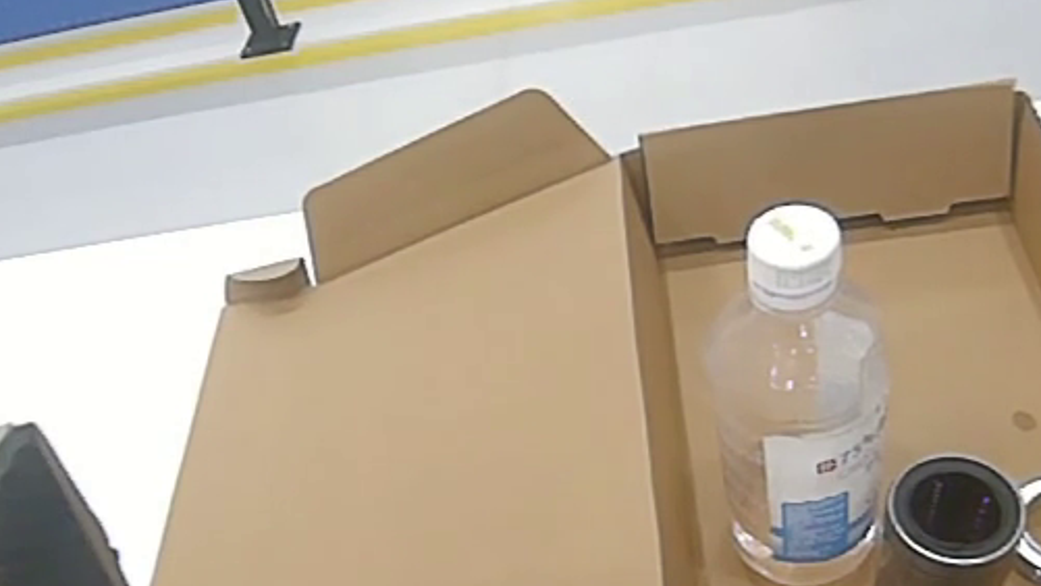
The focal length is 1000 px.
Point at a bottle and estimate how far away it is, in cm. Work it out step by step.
Pixel: (798, 354)
Opposite edges: (716, 408), (889, 380)
Size in the image = √((889 - 716)² + (408 - 380)²) = 175 px
True size ≈ 6.2 cm
Distance = focal length × true size / size in the image = 1000 × 6.2 / 175 = 35.4 cm
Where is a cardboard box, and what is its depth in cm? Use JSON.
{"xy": [447, 491], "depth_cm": 46.1}
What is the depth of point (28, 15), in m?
2.56
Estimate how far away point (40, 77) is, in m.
2.63
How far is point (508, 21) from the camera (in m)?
2.37
